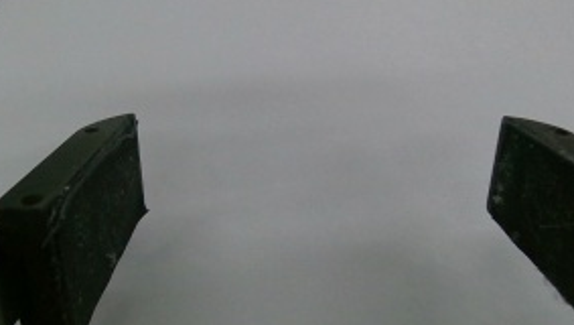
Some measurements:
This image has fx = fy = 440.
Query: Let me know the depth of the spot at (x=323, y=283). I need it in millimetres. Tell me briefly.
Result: It's roughly 129 mm from the lens.
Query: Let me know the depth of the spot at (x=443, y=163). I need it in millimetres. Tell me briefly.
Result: It's roughly 154 mm from the lens.
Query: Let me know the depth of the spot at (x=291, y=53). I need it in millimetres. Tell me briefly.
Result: It's roughly 178 mm from the lens.
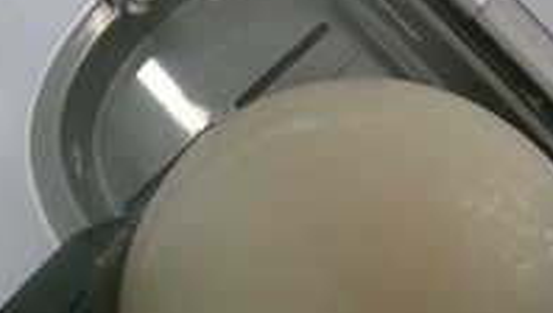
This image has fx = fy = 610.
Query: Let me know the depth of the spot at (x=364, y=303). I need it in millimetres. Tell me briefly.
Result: It's roughly 73 mm from the lens.
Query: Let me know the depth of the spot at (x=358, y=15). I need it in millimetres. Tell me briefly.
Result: It's roughly 152 mm from the lens.
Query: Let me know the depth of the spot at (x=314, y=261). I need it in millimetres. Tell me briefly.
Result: It's roughly 74 mm from the lens.
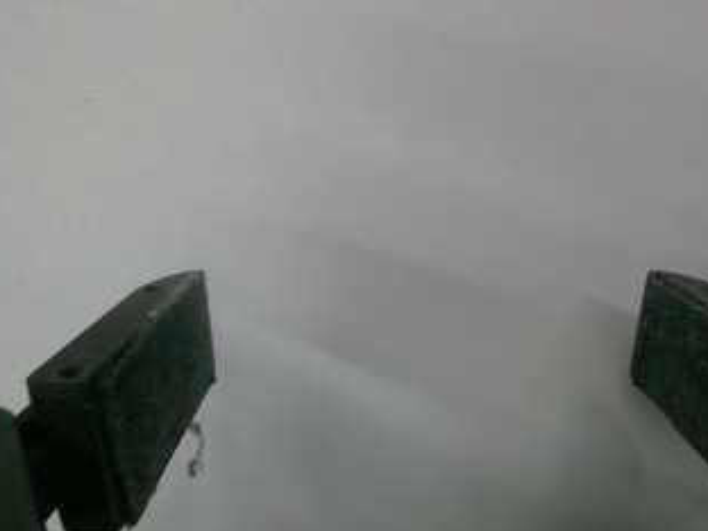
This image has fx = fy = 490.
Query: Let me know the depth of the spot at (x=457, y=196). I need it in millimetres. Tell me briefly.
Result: It's roughly 120 mm from the lens.
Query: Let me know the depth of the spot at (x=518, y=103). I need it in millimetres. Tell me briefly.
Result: It's roughly 120 mm from the lens.
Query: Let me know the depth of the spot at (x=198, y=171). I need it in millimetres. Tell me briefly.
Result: It's roughly 141 mm from the lens.
